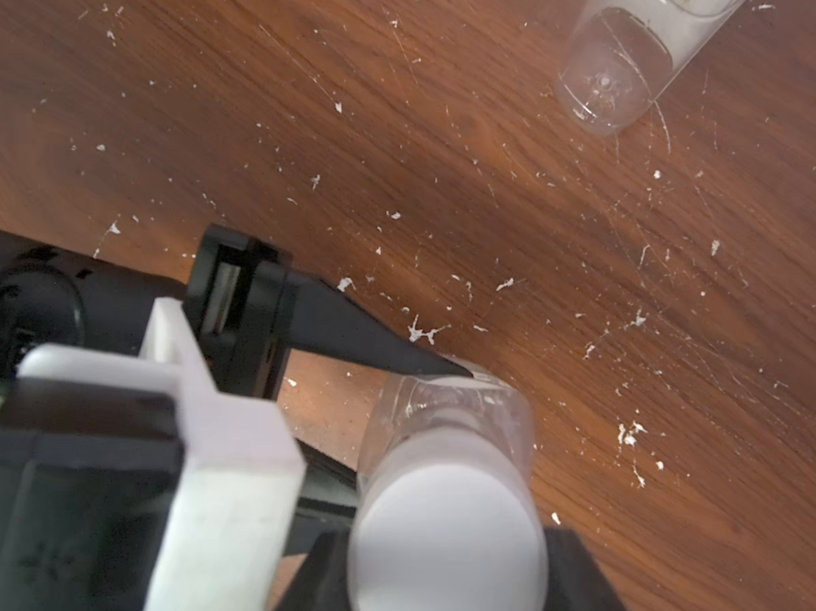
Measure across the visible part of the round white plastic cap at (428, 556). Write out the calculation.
Real size ≈ 3.5 cm
Edge pixels: (349, 556), (546, 556)
Size in the image = 546 − 349 = 197 px
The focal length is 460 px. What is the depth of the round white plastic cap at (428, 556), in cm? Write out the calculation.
Distance from the camera = focal length × real size ÷ size in the image = 460 × 3.5 ÷ 197 = 8.2 cm
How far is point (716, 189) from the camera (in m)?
0.32
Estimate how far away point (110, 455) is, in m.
0.07
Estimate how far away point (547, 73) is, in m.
0.32
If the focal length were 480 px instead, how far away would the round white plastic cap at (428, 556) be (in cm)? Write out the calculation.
Distance from the camera = focal length × real size ÷ size in the image = 480 × 3.5 ÷ 197 = 8.5 cm
